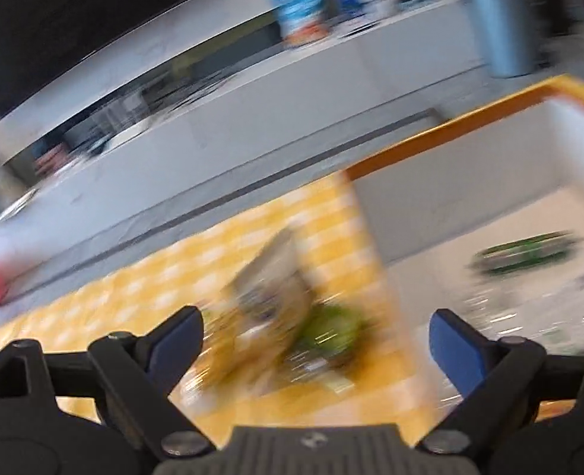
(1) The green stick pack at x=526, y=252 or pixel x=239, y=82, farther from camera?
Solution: pixel x=239, y=82
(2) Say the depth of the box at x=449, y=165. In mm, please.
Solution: 365 millimeters
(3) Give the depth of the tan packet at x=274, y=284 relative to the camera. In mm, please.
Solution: 327 millimeters
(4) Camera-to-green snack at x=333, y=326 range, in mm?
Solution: 355 millimeters
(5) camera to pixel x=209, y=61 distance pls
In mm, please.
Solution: 1788 millimeters
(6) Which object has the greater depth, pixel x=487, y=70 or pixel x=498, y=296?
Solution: pixel x=487, y=70
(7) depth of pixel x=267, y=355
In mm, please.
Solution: 351 millimeters
